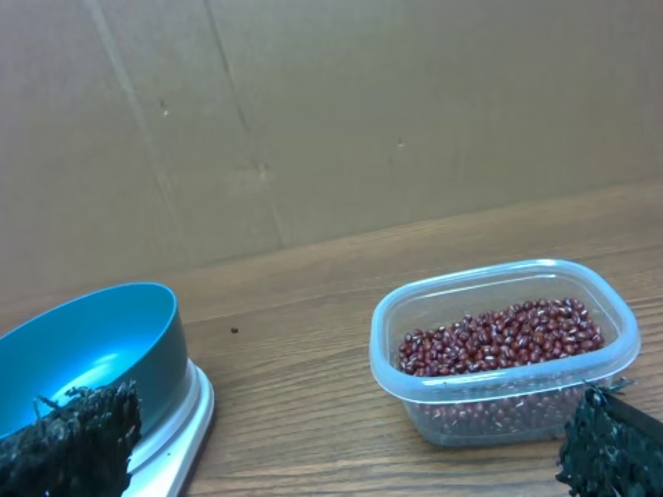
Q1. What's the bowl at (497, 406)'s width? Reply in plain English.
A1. Width-wise, the bowl at (497, 406) comes in at 150 mm.

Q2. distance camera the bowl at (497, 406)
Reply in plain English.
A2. From where the picture was taken, the bowl at (497, 406) is about 254 mm away.

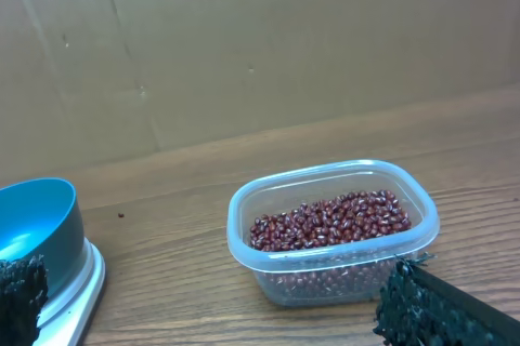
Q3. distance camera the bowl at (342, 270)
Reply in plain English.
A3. From where the picture was taken, the bowl at (342, 270) is about 250 mm away.

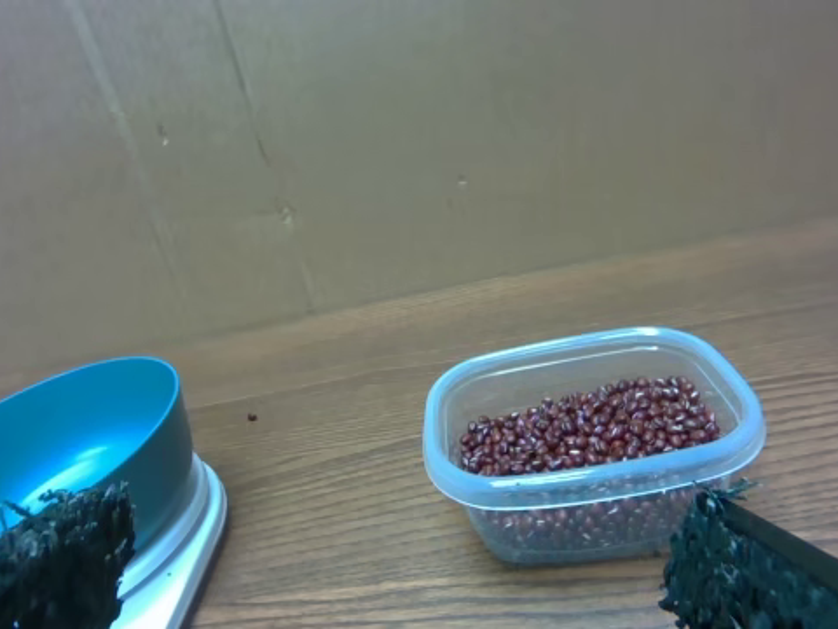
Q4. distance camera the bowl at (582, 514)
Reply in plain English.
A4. From where the picture was taken, the bowl at (582, 514) is about 254 mm away.

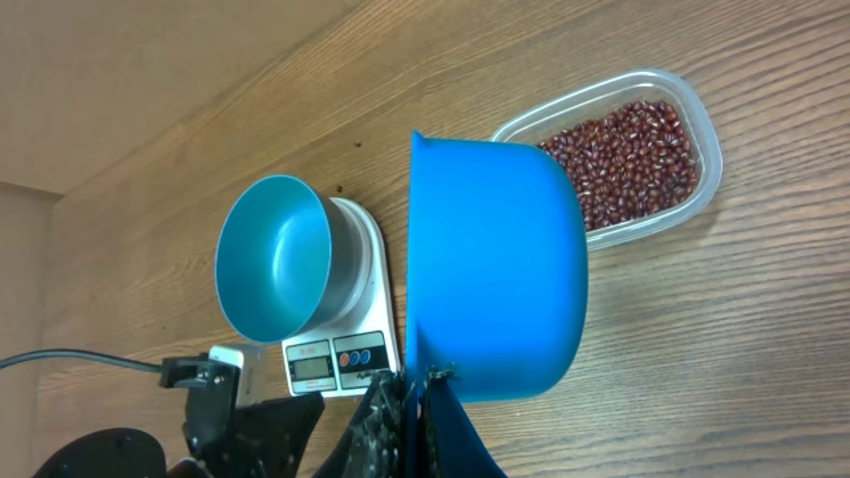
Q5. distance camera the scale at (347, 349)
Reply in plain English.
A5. From where the picture was taken, the scale at (347, 349) is about 460 mm away.

